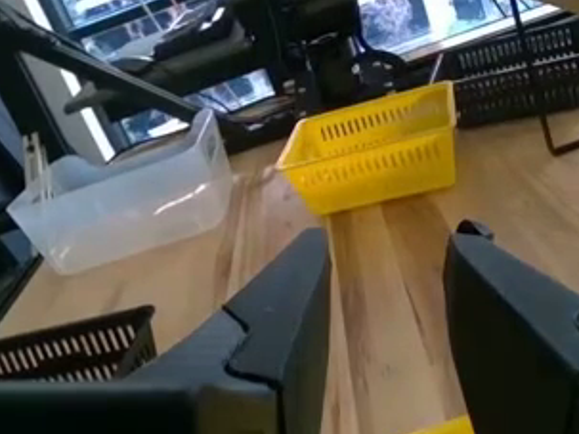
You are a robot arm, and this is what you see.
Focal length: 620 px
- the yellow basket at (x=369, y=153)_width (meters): 0.141
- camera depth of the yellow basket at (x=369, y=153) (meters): 0.503
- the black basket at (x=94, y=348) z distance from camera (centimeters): 38.6
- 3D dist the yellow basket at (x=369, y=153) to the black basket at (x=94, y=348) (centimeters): 24.5
